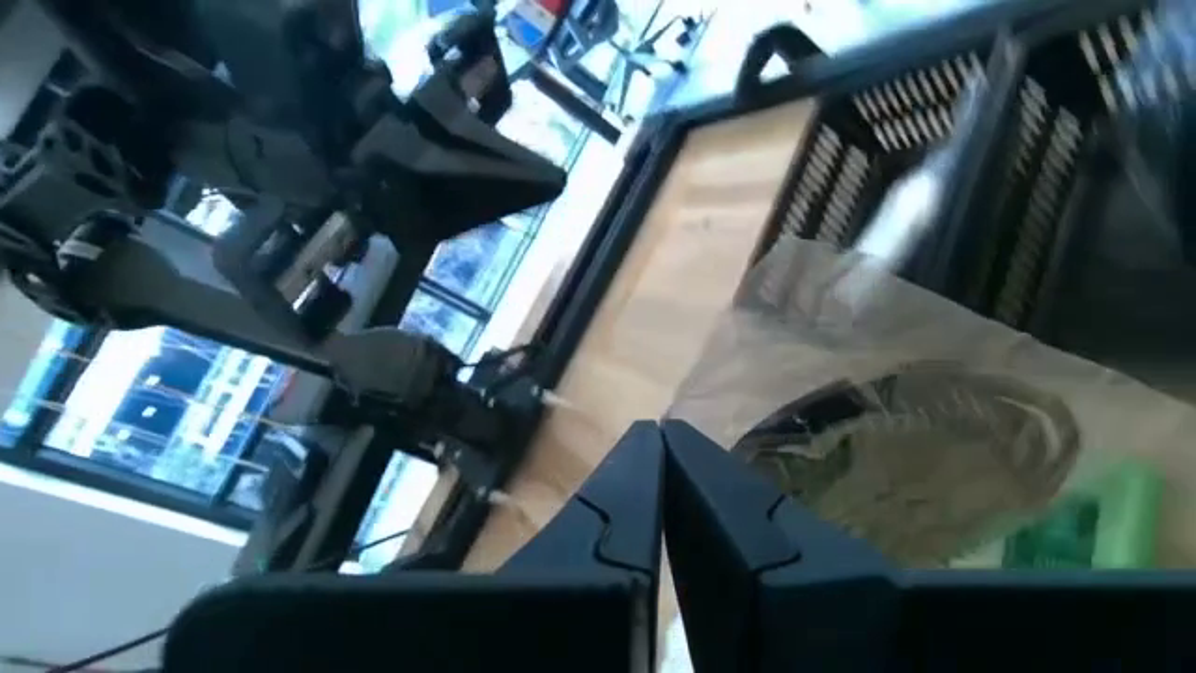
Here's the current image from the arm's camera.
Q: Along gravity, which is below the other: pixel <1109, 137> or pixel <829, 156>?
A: pixel <1109, 137>
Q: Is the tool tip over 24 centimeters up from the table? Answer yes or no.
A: no
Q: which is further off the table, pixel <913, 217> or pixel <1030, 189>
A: pixel <913, 217>
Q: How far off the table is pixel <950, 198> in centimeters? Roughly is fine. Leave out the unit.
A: 5
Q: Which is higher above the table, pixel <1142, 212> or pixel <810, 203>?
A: pixel <810, 203>
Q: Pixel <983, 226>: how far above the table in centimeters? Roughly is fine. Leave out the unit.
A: 4
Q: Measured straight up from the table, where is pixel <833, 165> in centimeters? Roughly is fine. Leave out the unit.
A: 3
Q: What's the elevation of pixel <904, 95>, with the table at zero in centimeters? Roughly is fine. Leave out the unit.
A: 3
